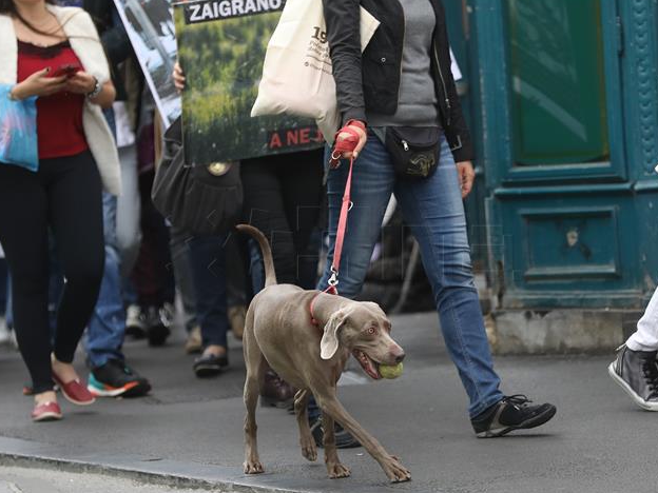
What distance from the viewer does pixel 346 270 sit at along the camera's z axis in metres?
11.2

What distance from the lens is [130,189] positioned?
16.6 meters

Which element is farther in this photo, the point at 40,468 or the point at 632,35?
the point at 632,35

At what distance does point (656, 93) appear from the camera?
14.7 meters

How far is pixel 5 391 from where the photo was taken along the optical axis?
1634cm

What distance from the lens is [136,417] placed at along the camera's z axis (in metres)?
13.9

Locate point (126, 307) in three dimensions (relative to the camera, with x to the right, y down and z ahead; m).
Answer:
(-1.35, 0.40, 19.82)

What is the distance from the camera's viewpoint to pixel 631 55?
14765mm

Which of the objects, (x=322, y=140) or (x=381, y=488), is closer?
(x=381, y=488)

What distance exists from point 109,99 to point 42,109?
47cm

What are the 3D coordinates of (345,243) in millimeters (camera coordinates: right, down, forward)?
(62, -10, 11211)

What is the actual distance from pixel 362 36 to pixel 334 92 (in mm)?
230

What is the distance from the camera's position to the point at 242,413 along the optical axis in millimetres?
13487

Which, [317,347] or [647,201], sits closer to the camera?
[317,347]

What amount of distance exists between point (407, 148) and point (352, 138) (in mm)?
816

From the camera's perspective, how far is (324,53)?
10.9 metres

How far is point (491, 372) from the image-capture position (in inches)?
446

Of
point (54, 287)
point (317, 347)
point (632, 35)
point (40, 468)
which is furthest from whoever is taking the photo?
point (54, 287)

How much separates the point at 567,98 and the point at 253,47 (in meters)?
2.90

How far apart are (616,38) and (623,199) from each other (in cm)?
82

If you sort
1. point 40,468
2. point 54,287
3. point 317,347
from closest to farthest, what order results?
point 317,347 < point 40,468 < point 54,287

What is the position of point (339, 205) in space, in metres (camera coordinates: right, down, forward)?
(0.04, -0.15, 11.34)

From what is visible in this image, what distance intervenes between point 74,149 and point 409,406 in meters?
2.00
